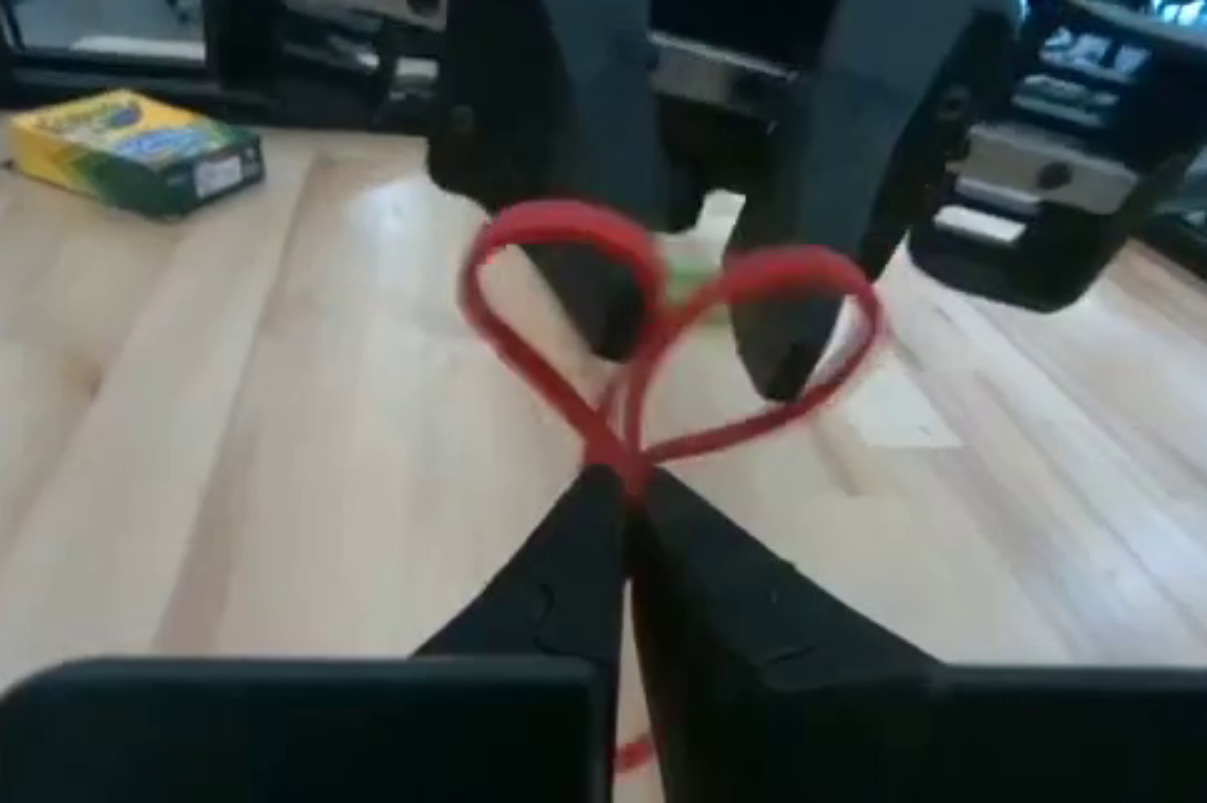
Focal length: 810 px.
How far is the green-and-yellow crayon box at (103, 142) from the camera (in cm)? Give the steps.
Actual size ≈ 11.4 cm
Endpoints: (20, 115), (240, 187)
Size in pixels = √((240 - 20)² + (187 - 115)²) = 231 px
Distance = focal length × actual size / size in pixels = 810 × 11.4 / 231 = 40.0 cm
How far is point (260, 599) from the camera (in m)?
0.216
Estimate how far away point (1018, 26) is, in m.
0.126
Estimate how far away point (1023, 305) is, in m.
0.175
